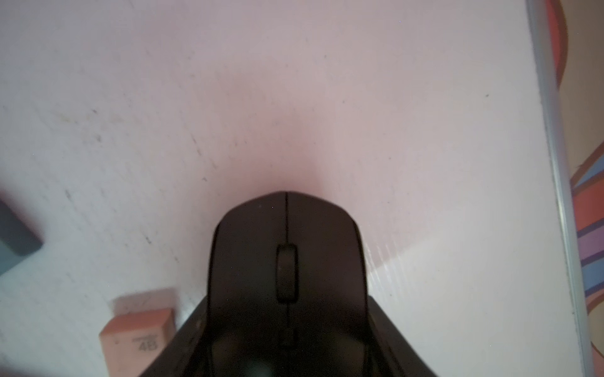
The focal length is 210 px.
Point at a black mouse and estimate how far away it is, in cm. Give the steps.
Pixel: (319, 296)
Edge pixels: (208, 284), (366, 284)
Apparent span = 366 - 208 = 158 px
Actual span ≈ 5.5 cm
Depth = focal length * actual span / apparent span = 210 * 5.5 / 158 = 7.3 cm
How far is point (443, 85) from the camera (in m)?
0.11
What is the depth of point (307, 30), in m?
0.09
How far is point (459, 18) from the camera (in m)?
0.10
